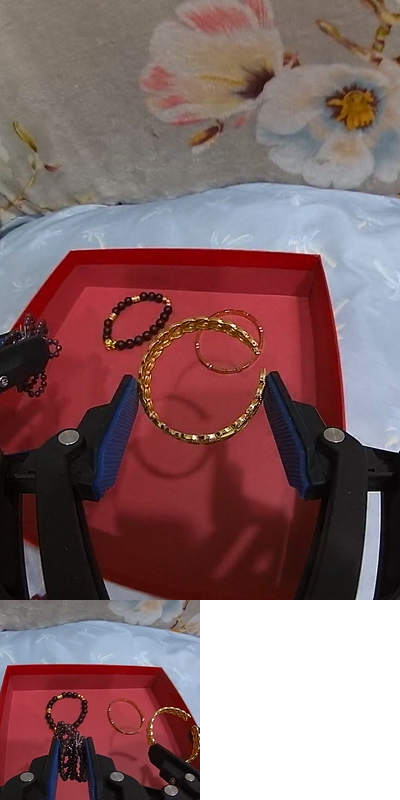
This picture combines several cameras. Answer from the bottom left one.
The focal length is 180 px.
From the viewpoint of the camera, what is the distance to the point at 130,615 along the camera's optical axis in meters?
0.411

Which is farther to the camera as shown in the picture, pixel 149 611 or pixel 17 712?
pixel 149 611

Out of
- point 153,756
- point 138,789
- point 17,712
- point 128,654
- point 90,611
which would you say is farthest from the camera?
point 90,611

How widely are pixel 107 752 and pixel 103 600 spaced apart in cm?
32.6

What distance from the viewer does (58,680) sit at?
25.2 centimetres

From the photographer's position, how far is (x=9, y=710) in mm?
216

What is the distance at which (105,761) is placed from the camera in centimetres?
9.5

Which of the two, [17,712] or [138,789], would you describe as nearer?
[138,789]

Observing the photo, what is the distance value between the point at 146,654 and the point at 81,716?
0.193m

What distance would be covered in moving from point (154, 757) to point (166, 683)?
0.164 meters

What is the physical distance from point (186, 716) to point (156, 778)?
0.085 meters

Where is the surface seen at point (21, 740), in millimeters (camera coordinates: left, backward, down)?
(95, -198, 50)

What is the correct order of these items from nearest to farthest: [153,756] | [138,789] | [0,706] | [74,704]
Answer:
1. [138,789]
2. [153,756]
3. [0,706]
4. [74,704]

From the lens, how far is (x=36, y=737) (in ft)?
0.677

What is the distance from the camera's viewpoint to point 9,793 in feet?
0.195

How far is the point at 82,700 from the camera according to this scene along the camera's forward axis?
257 mm

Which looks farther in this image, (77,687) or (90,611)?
(90,611)

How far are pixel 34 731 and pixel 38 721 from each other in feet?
0.051

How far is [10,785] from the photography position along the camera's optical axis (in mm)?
65

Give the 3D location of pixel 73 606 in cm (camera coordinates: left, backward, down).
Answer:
(5.2, -35.8, -21.1)

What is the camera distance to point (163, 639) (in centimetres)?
39.9

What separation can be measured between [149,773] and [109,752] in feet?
0.196

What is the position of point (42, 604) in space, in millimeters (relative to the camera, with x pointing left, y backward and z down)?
(119, -334, -209)
